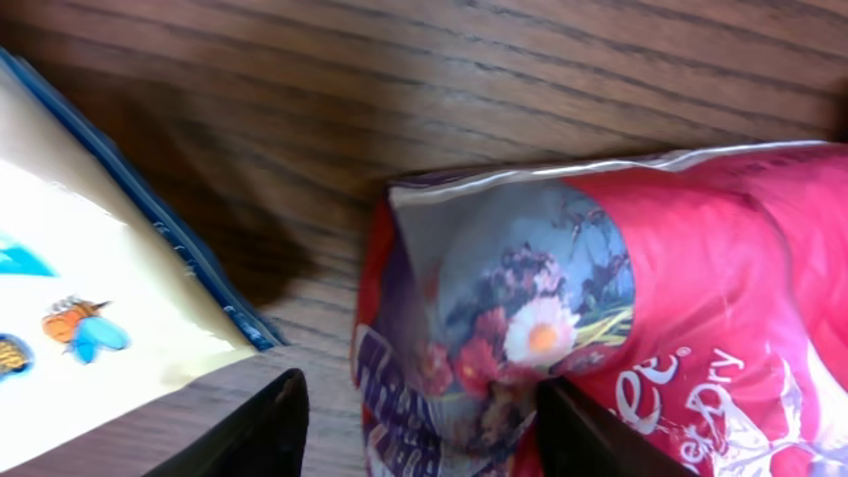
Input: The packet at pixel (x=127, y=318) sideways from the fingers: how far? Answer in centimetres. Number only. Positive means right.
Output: -7.1
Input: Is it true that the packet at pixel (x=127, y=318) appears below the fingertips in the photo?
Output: no
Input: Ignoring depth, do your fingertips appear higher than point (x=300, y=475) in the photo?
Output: yes
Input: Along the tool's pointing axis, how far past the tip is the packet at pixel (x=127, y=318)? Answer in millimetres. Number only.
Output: 13
